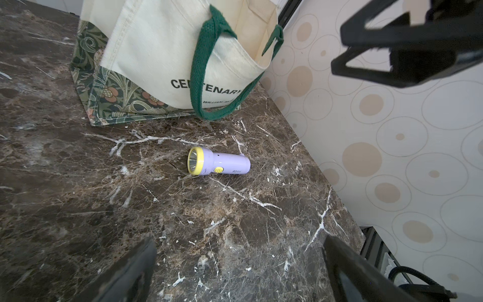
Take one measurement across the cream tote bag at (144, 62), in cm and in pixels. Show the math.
Physical span ≈ 30.8 cm
Opposite edges: (71, 62), (269, 62)
Span in the image = 269 − 71 = 198 px
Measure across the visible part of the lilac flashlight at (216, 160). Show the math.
Physical span ≈ 11.9 cm
Opposite edges: (187, 160), (249, 160)
Span in the image = 249 − 187 = 62 px
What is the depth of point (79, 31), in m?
0.238
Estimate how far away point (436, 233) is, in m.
0.441
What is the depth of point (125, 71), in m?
0.221
